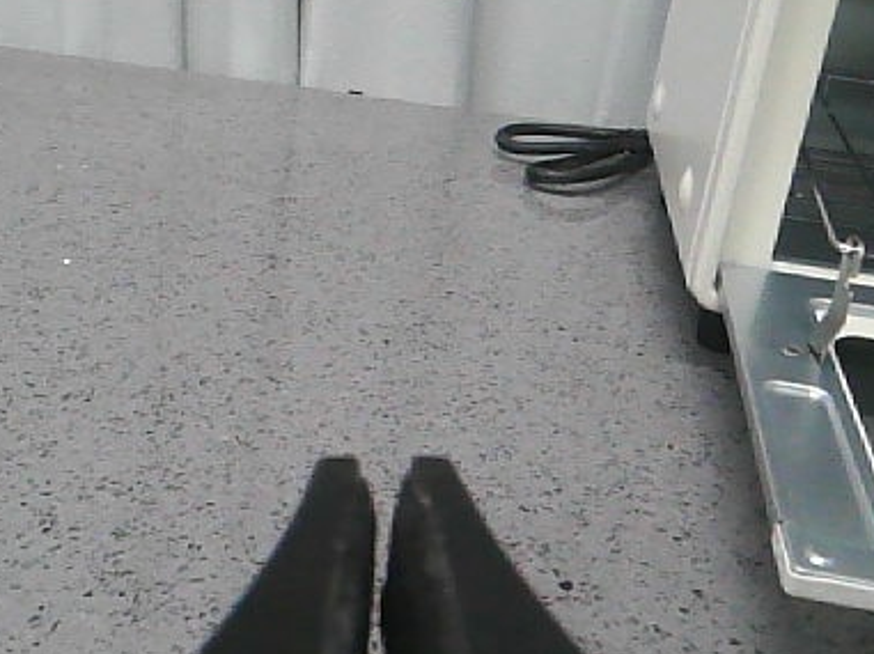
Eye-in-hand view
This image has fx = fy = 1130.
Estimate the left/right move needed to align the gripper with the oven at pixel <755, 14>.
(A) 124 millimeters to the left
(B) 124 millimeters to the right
B
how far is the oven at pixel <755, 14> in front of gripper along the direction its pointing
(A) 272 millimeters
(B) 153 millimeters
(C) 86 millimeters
A
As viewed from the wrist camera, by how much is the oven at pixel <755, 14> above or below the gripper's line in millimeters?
4 millimeters up.
